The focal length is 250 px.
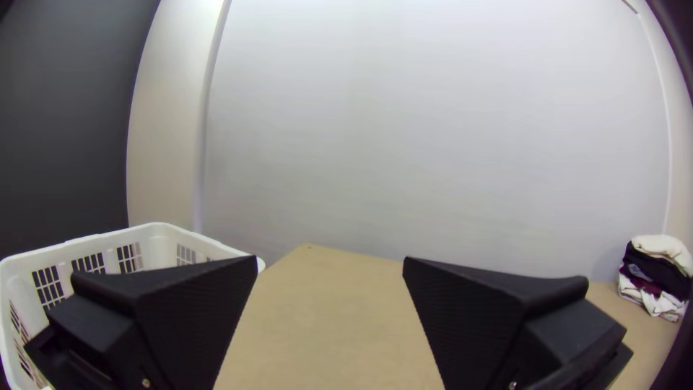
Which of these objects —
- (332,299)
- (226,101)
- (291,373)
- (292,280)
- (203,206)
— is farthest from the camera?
(203,206)

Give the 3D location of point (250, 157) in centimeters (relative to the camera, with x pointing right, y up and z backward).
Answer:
(-23.0, 12.5, -70.0)

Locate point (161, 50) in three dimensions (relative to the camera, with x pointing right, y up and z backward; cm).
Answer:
(-71.3, 63.5, -73.5)

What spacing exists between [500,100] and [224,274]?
26.61 inches

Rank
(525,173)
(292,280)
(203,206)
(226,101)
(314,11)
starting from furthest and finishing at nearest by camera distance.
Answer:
(203,206)
(226,101)
(314,11)
(525,173)
(292,280)

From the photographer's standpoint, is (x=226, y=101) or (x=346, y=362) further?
(x=226, y=101)

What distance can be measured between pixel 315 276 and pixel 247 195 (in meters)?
0.385

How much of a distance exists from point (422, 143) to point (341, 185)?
233 mm

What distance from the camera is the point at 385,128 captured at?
0.585 meters

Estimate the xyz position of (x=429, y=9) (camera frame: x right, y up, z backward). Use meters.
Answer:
(0.270, 0.511, -0.481)

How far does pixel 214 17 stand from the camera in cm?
64.6

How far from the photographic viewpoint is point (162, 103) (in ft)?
2.514

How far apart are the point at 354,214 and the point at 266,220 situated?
26.5 cm

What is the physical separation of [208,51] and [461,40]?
2.573 ft

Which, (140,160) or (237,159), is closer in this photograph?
(237,159)

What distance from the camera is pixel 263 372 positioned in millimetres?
207

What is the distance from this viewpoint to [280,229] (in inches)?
27.90

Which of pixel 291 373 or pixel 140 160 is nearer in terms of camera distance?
pixel 291 373

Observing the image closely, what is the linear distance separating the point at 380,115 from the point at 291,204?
13.27 inches

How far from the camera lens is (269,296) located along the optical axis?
36.1 centimetres

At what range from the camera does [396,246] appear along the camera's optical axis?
61.9cm

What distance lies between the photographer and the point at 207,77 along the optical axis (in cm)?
68.9

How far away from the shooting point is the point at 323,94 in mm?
613
